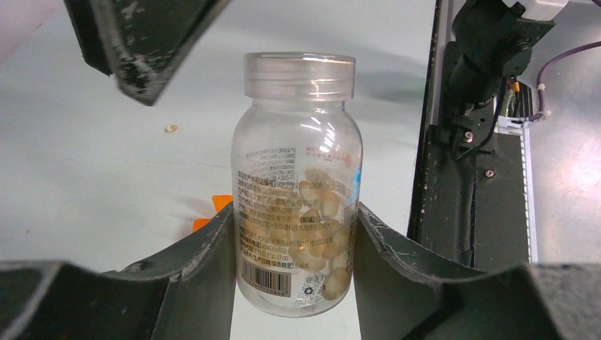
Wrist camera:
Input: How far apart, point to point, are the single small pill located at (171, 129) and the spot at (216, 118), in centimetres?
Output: The actual distance between the single small pill located at (171, 129) and the spot at (216, 118) is close to 6.7 centimetres.
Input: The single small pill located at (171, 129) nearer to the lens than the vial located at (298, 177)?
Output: No
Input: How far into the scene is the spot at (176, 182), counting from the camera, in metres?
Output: The spot at (176, 182) has a depth from the camera of 0.401 metres.
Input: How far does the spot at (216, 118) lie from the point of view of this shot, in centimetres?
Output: In this image, the depth of the spot at (216, 118) is roughly 44.8 centimetres.
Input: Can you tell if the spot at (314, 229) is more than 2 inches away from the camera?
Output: Yes
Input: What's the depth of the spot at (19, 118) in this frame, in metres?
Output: From the lens, the spot at (19, 118) is about 0.468 metres away.
